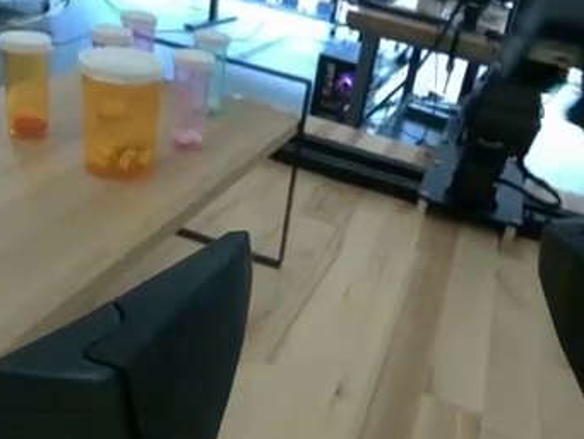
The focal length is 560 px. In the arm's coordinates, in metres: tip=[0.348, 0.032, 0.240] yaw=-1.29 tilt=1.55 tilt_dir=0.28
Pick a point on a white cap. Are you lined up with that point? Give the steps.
White cap: at (117, 66)
Where the gripper would land if lowered vertically: below the image
Offset right in the image: about -0.130 m
Offset up in the image: about 0.198 m
Image right, in the arm's axes = (cos(yaw), sin(yaw)) = (cos(-1.29), sin(-1.29)) = (0.277, -0.961)
Image up, in the arm's axes = (-sin(yaw), cos(yaw)) = (0.961, 0.277)
Move = offset right * image right + offset up * image up = -0.130 * (0.277, -0.961) + 0.198 * (0.961, 0.277) = (0.154, 0.180) m
Goal = tip + move = (0.348, 0.032) + (0.154, 0.180) = (0.502, 0.212) m
Length of the move = sqrt(0.154^2 + 0.180^2) = 0.237 m
Lined up (within 0.02 m)? 0.237 >= 0.02, so no
